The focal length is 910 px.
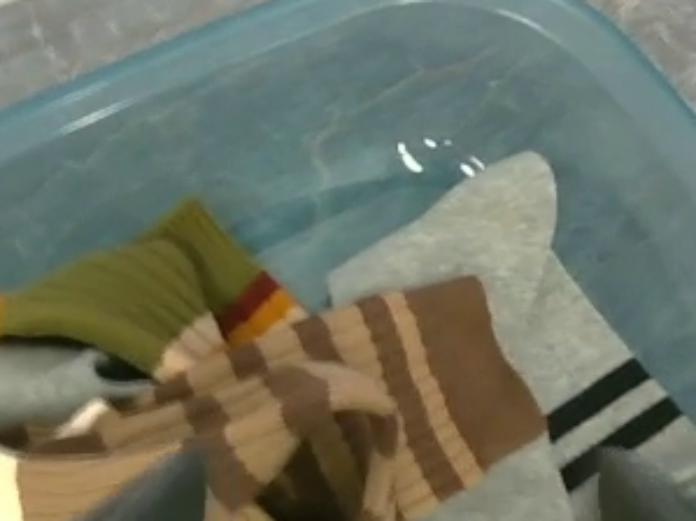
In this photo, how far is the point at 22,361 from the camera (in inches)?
10.91

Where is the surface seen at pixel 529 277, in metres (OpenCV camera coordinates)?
(0.068, 0.007, 0.336)

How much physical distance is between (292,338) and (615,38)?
0.482 feet

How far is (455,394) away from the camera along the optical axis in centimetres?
30.3

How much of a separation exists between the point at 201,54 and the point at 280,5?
3.1cm

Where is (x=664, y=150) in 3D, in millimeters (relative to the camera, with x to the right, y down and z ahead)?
(108, -37, 306)

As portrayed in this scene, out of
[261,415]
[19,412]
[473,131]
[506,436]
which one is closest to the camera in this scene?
[261,415]

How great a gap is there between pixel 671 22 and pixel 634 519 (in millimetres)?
339

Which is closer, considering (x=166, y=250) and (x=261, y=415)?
(x=261, y=415)

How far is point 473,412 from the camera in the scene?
0.304m

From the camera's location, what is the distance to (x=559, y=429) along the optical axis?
12.67 inches

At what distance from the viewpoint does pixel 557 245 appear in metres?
0.350

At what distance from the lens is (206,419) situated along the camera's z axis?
0.233 m

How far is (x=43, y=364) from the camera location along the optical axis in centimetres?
27.2

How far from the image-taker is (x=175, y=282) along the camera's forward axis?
0.303m

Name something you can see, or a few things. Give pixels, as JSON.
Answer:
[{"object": "brown striped sock", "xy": [327, 424]}]

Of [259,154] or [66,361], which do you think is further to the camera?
[259,154]

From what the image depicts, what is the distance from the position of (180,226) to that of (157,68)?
2.37 inches
